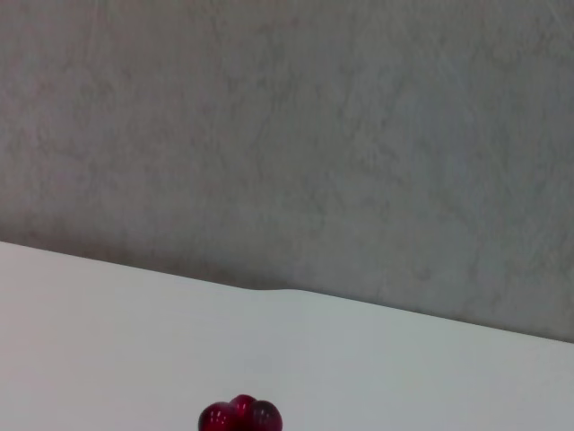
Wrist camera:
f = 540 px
| the white tabletop at pixel (287, 359) distance from lens | 17 in |
| pixel (174, 315) distance from lens | 19 in |
| the grey wall at pixel (287, 136) distance from lens | 21 in |
| pixel (201, 48) distance from lens | 20 in |
| pixel (230, 355) distance from lens | 17 in |
